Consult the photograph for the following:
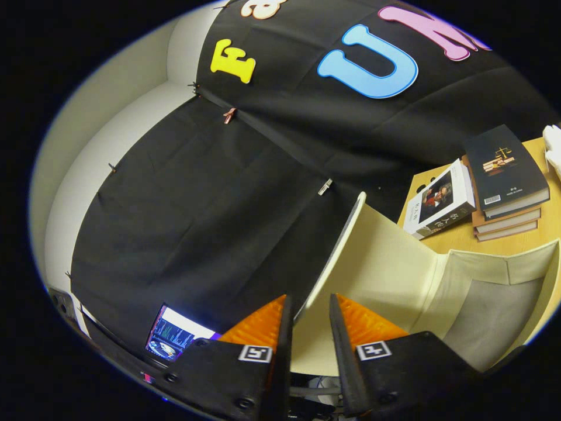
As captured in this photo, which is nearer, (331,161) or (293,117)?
(293,117)

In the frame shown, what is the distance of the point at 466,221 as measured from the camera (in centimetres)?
32.1

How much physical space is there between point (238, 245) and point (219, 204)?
25.1cm

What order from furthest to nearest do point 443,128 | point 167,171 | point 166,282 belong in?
point 167,171 → point 166,282 → point 443,128

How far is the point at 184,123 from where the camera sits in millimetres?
1028

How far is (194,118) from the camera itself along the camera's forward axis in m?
1.05

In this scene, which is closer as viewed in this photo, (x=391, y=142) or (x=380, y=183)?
(x=391, y=142)

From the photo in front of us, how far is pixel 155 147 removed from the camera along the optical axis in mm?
957

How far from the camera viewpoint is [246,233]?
0.91 m

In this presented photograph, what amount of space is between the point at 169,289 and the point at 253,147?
973 millimetres

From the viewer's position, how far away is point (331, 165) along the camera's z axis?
97.1 cm

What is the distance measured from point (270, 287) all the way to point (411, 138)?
96.7 centimetres

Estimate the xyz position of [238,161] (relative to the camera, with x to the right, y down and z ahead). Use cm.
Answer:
(-23.5, -30.4, 100.7)

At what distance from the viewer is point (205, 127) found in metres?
1.04

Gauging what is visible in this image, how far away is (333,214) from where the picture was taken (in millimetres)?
996

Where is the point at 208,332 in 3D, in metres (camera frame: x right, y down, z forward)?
(-0.372, 0.646, 0.683)

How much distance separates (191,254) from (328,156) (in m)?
0.88

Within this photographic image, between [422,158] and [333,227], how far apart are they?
594 millimetres

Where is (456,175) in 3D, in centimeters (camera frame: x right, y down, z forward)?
(42.9, -11.1, 31.8)

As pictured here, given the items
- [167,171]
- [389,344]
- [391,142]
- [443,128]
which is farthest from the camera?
[167,171]

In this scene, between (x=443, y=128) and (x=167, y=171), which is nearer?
(x=443, y=128)

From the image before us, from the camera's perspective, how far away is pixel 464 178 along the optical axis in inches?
11.05

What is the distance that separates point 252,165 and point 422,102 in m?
0.87
